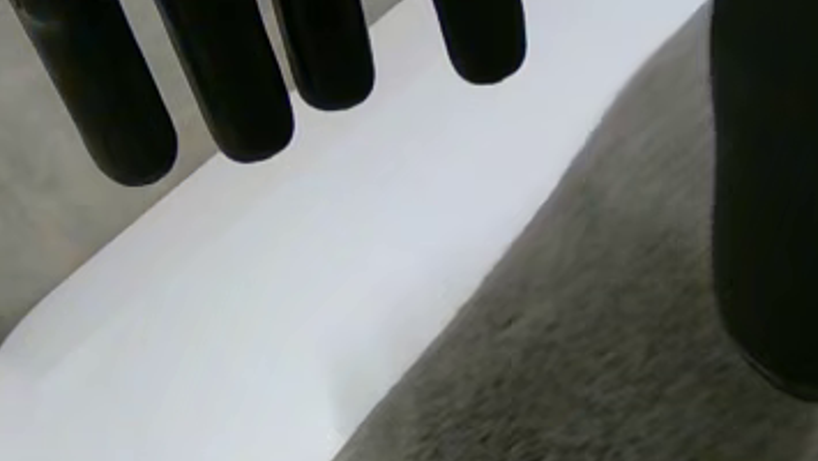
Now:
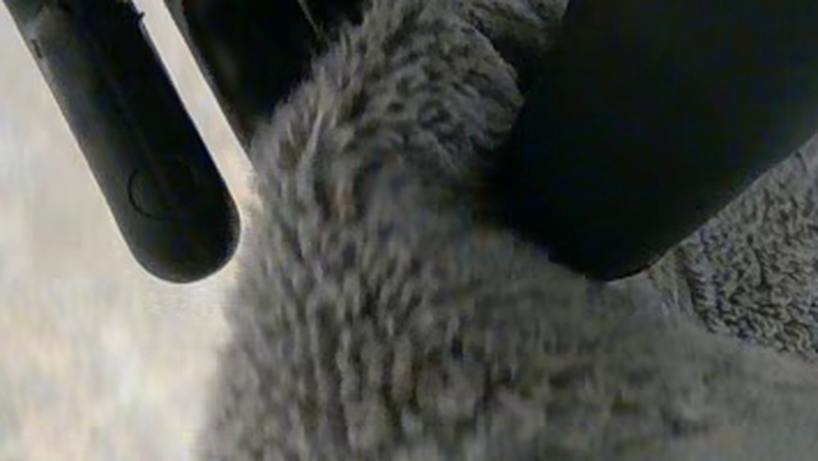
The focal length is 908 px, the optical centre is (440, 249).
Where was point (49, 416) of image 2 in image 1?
out of view
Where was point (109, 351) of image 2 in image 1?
out of view
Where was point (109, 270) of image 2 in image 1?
out of view
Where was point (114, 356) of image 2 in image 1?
out of view
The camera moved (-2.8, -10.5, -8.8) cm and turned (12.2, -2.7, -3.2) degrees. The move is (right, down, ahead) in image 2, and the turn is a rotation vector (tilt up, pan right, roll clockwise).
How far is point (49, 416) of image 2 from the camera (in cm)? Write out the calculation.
Match in image 1: out of view, so can't triangulate
Depth by eye ≈ 69.3 cm
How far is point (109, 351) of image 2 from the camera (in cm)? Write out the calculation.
Match in image 1: out of view, so can't triangulate
Depth by eye ≈ 69.3 cm
